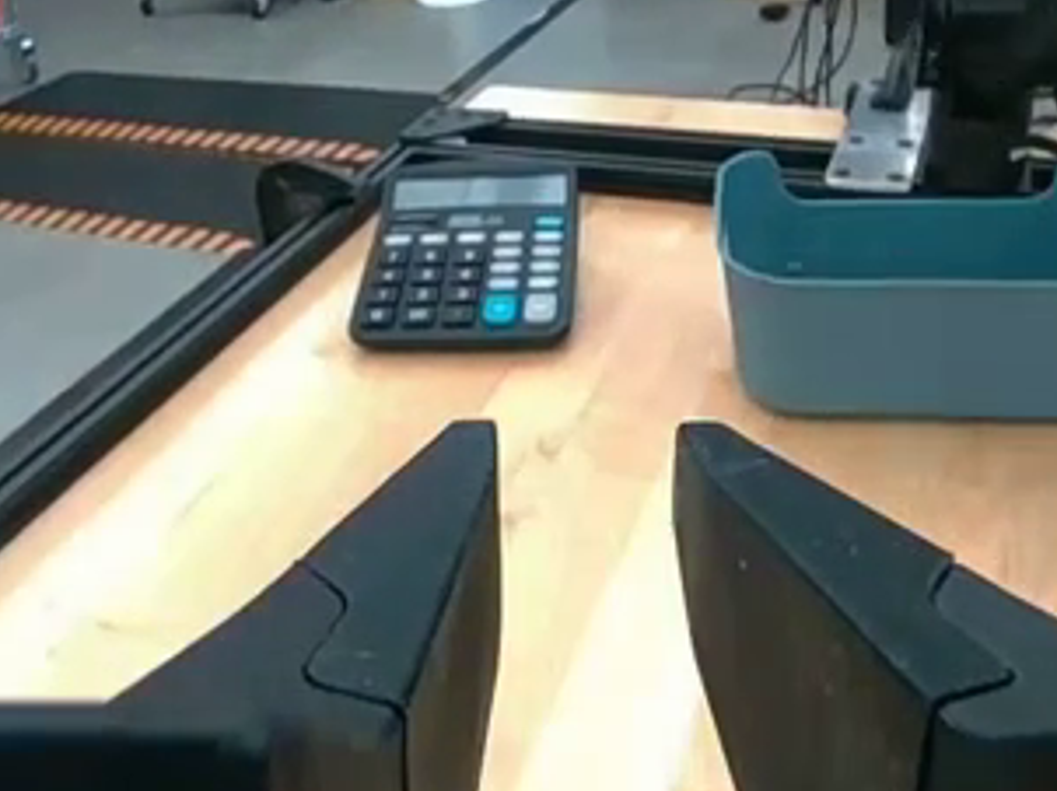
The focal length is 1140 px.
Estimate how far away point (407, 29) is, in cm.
422.2
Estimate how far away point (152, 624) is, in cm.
44.1
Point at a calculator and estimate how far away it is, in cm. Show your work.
Position in the image: (474, 257)
Edges: (372, 257), (575, 257)
Apparent span = 575 - 372 = 203 px
True span ≈ 11.5 cm
Distance from the camera = focal length · true span / apparent span = 1140 · 11.5 / 203 = 64.6 cm
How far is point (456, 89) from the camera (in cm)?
363.1
